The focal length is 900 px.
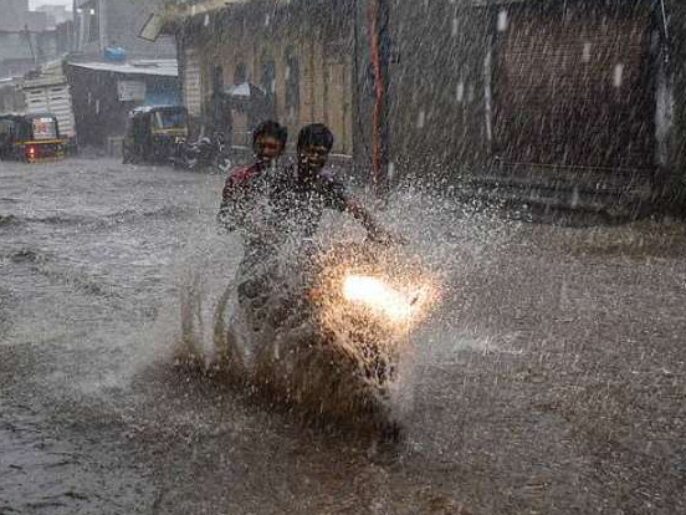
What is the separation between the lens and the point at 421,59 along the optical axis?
1574 centimetres

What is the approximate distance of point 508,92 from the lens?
14.2 meters

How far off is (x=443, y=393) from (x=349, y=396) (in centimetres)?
85

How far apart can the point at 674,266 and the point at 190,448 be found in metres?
6.52

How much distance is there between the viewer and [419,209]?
50.4 feet

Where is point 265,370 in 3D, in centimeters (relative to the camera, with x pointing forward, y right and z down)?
(520, -45, 65)

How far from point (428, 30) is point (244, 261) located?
37.3 ft

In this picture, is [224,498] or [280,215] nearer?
[224,498]

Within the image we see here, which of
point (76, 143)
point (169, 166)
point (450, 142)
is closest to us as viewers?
point (450, 142)

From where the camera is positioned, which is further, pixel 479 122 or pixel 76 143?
pixel 76 143

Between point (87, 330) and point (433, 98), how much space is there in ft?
32.2

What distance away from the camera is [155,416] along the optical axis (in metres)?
4.95

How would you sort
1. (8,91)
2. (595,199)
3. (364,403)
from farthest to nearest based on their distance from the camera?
1. (8,91)
2. (595,199)
3. (364,403)

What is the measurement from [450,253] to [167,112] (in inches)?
781

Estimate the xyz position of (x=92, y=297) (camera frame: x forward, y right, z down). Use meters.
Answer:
(8.44, -2.35, 0.38)

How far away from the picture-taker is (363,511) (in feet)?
12.2

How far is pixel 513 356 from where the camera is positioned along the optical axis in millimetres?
6129

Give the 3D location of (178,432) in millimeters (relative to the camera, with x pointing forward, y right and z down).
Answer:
(4685, -860, 912)

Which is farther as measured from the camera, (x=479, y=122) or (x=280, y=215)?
(x=479, y=122)

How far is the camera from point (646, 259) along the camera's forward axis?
9839 millimetres

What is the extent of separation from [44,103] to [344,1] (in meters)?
23.1

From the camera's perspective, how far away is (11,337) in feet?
22.6

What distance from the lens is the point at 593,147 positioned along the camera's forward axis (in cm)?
1308
